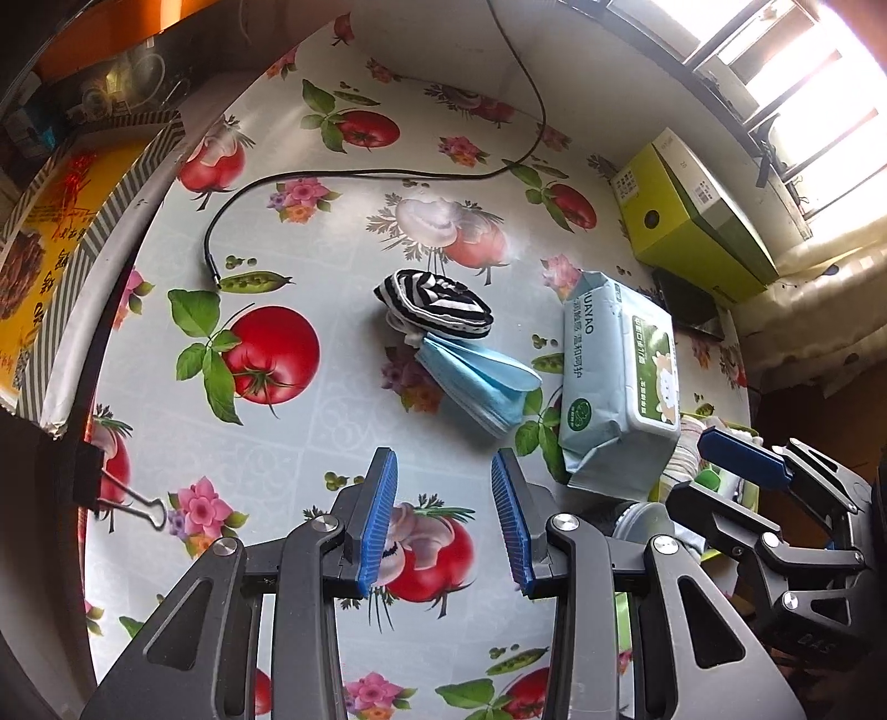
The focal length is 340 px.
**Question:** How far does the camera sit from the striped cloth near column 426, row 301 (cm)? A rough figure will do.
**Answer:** 22

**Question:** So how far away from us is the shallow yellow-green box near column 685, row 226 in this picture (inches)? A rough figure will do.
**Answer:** 11

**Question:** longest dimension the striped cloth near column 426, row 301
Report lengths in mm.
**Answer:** 83

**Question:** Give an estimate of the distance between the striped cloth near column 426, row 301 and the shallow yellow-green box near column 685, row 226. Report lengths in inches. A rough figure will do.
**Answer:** 12

